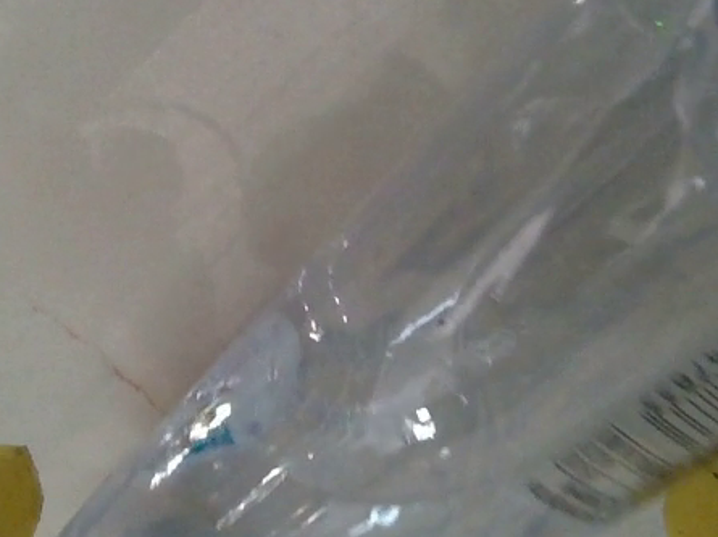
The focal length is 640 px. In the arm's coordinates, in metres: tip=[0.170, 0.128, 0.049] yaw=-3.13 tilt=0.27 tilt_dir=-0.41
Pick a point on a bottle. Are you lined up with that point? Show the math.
Bottle: at (607, 281)
Where the gripper would land: (398, 359)
Error right in the picture ~ 0.029 m
Error up in the picture ~ 0.038 m
Picture right, in the arm's axes = (cos(yaw), sin(yaw)) = (cos(-3.13), sin(-3.13)) = (-1.000, -0.012)
Picture up, in the arm's axes = (-sin(yaw), cos(yaw)) = (0.012, -1.000)
Move = error right * picture right + error up * picture up = 0.029 * (-1.000, -0.012) + 0.038 * (0.012, -1.000) = (-0.029, -0.038) m
New position = tip + move = (0.170, 0.128) + (-0.029, -0.038) = (0.141, 0.090) m
Distance to move = sqrt((-0.029)**2 + (-0.038)**2) = 0.048 m
Lined up (within 0.02 m)? 0.048 >= 0.02, so no
